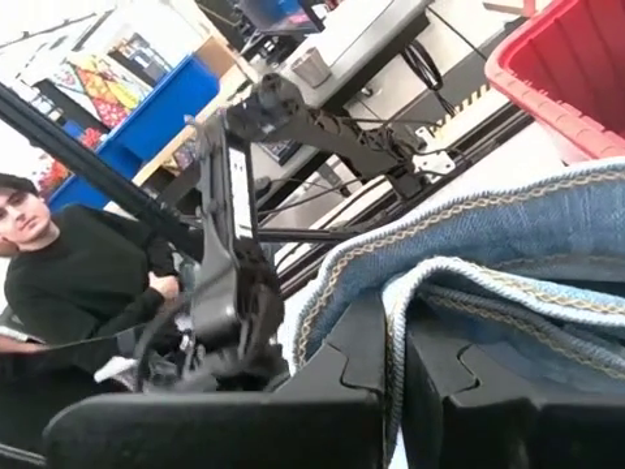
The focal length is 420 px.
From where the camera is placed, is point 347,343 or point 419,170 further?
point 419,170

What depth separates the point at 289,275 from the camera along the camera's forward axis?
879 mm

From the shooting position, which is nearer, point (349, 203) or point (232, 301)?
point (232, 301)

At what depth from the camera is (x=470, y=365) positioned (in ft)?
0.209

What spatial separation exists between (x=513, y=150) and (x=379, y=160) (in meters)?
0.234

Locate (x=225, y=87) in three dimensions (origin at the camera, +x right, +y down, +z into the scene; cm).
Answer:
(-43.6, -74.7, 218.6)

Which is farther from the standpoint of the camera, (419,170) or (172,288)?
(172,288)

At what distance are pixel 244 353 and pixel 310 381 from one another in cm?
27.7

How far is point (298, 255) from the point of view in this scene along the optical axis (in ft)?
2.961

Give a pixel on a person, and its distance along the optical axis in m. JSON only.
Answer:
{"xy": [48, 282], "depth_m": 1.420}

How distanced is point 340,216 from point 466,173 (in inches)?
11.04

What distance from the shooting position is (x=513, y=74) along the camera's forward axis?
43.9 cm

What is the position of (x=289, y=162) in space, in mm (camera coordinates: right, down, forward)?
(-56, -188, 1106)

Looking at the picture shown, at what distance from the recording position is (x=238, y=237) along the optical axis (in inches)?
14.45

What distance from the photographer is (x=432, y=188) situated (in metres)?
0.749

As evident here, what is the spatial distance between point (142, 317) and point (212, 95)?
3.618 feet

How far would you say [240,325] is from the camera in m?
0.337

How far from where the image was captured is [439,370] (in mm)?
64
